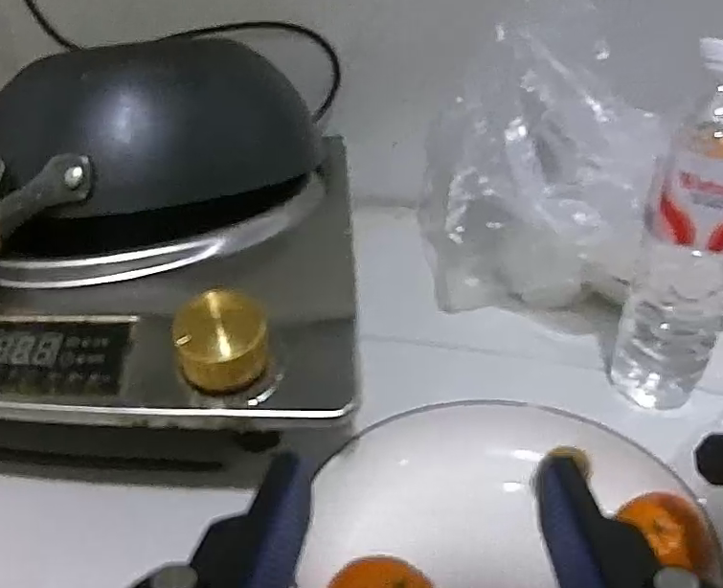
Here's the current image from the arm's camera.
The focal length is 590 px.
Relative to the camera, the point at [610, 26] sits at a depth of 22.0 inches.
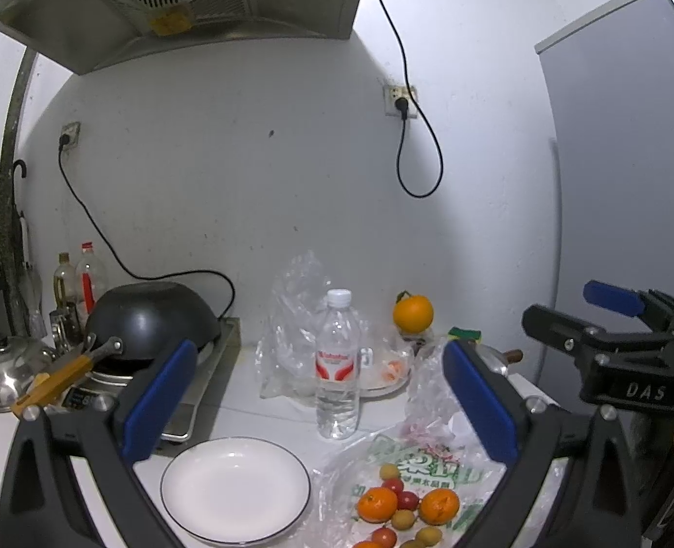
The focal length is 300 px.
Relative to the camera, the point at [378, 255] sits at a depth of 29.1 inches.
